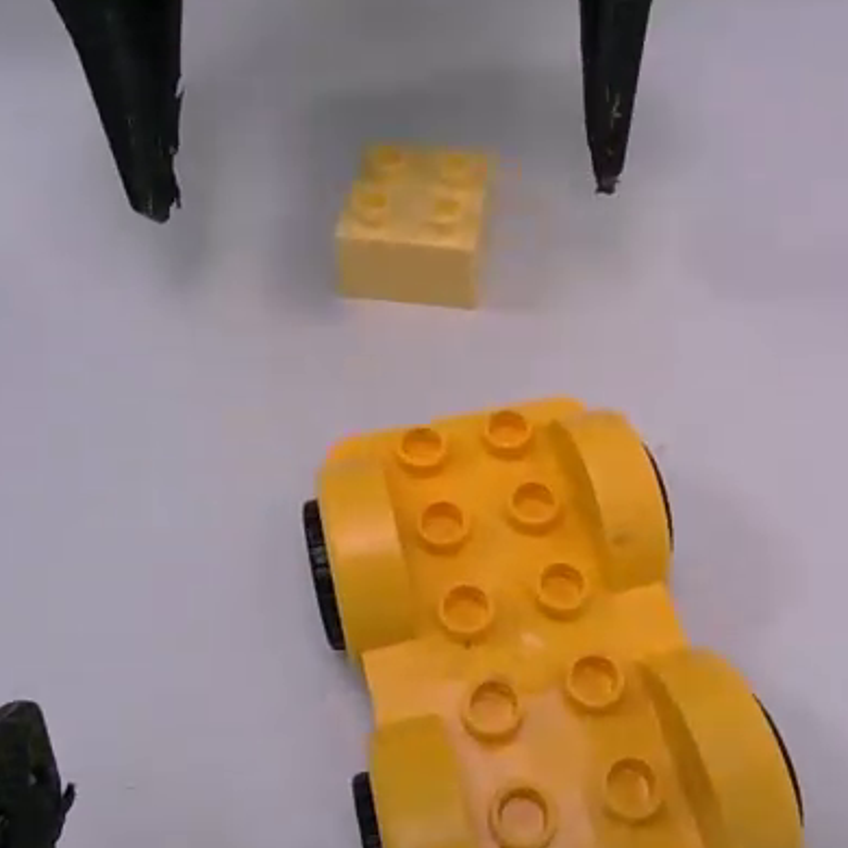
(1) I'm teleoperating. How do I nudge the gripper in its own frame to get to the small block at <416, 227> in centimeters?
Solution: left 1.3, up 3.0, forward 12.5
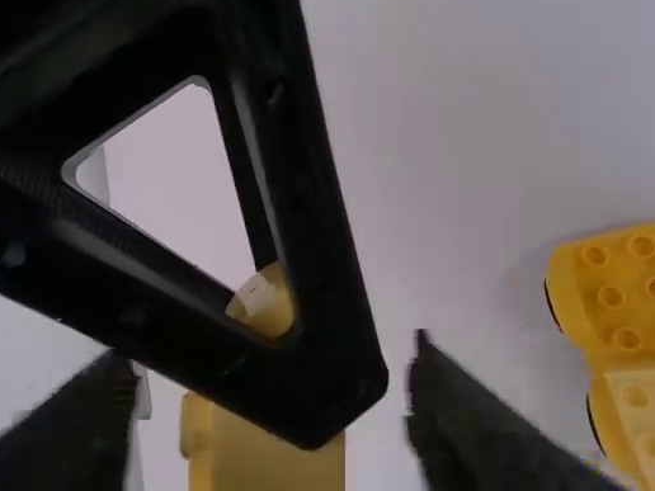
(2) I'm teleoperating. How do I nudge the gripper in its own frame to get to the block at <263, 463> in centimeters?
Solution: left 0.1, down 1.0, back 1.2
